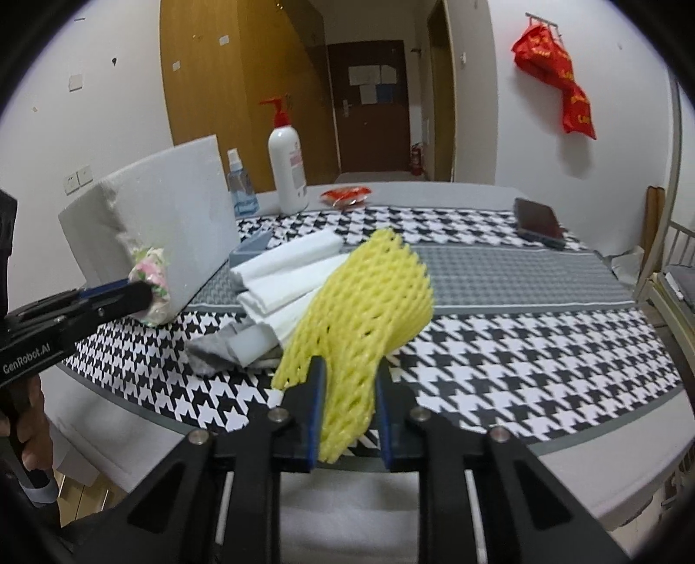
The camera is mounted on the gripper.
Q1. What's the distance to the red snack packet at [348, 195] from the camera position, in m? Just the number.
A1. 0.404

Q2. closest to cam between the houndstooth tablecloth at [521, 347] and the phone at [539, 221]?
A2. houndstooth tablecloth

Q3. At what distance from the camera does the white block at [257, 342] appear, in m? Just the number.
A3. 0.172

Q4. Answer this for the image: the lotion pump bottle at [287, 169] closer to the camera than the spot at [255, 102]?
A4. yep

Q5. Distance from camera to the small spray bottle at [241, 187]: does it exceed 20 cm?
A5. yep

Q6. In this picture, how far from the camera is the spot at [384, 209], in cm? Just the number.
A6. 39.5

